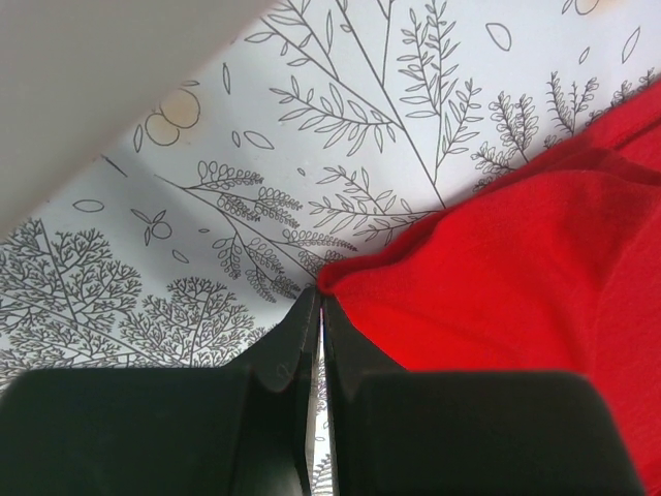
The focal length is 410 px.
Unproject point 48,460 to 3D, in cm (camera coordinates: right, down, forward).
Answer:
(-2.0, 1.5, 2.8)

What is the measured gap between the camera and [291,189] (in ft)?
0.41

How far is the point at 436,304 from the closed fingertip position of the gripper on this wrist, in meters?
0.05

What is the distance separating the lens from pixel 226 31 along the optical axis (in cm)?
9.7

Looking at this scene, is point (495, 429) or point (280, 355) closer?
point (495, 429)

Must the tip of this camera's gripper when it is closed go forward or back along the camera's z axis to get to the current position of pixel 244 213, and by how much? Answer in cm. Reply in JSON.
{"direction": "back", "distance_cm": 2.4}

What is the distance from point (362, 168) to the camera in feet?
0.42

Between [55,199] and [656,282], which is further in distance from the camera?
[656,282]

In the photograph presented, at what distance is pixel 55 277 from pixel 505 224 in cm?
15.1

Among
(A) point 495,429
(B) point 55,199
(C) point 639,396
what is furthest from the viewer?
(C) point 639,396

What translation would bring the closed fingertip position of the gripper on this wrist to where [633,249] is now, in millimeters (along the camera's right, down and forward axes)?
(135, -19, 23)

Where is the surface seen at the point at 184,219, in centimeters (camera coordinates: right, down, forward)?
(-4.1, -1.0, 12.1)

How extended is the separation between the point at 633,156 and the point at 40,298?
8.15 inches

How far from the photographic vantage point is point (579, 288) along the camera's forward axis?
171 millimetres

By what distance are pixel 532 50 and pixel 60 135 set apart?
0.14 m

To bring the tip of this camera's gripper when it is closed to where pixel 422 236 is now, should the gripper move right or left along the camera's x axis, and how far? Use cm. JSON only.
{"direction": "right", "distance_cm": 3.8}

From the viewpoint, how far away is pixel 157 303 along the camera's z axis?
0.13m

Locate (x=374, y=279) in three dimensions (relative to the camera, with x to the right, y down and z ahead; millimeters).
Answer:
(19, 10, 146)

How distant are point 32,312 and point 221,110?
86 mm

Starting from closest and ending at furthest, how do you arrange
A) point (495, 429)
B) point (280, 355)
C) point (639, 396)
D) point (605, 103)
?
point (495, 429), point (280, 355), point (605, 103), point (639, 396)

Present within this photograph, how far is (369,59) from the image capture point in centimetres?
11.0

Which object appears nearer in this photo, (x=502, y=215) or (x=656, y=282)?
(x=502, y=215)

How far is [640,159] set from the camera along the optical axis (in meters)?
0.15

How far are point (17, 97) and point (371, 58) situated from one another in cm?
8.8

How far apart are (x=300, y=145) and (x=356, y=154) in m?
0.02

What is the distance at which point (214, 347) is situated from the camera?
0.15 metres

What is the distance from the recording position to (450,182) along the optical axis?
141 millimetres
